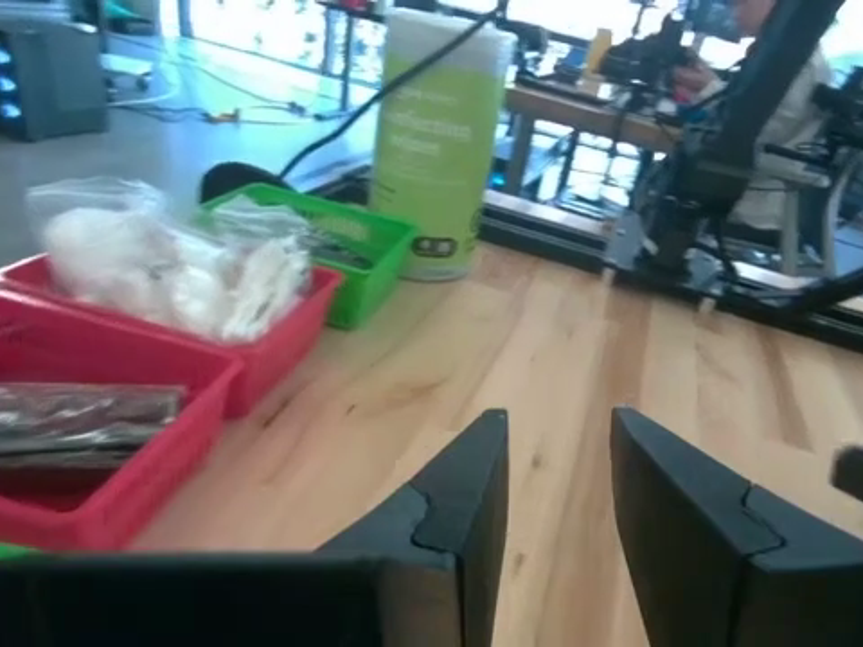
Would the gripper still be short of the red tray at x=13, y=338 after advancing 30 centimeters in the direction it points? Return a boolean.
False
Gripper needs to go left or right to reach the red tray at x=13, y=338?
Left.
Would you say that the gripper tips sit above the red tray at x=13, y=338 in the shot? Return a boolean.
False.
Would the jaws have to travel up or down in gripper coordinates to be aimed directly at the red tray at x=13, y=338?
Down.
